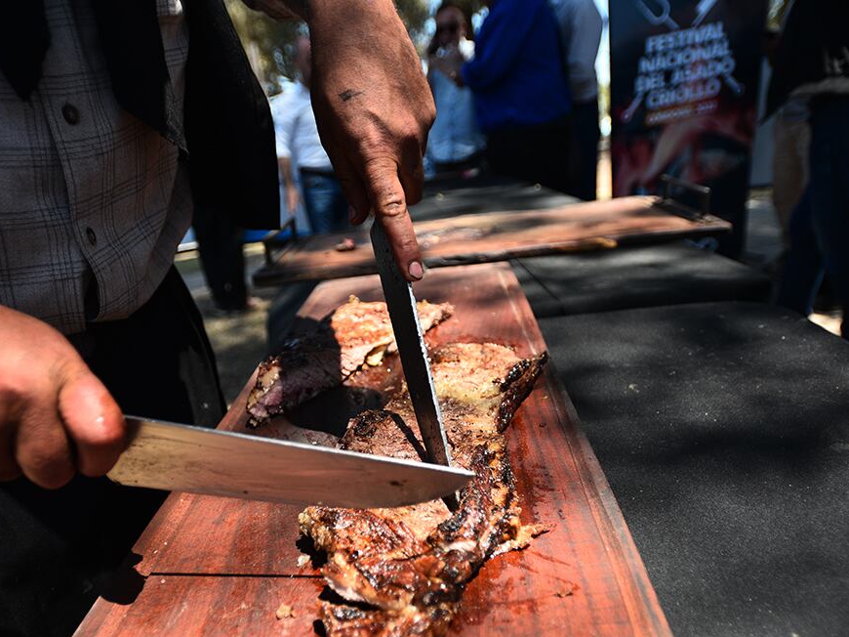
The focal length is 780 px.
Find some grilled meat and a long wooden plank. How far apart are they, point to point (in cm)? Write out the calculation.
Grilled meat: pixel (426, 535), depth ≈ 53.0 cm
Long wooden plank: pixel (497, 237), depth ≈ 113.3 cm
Offset across the image ≈ 36.6 cm
Depth offset = 113.3 − 53.0 = 60.3 cm
Straight-line distance = √(offset across the image² + depth offset²) = √(36.6² + 60.3²) = 70.5 cm
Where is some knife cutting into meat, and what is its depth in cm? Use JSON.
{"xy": [272, 469], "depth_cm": 48.3}
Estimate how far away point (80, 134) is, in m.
0.550
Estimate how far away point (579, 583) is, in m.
0.496
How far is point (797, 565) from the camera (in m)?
0.510
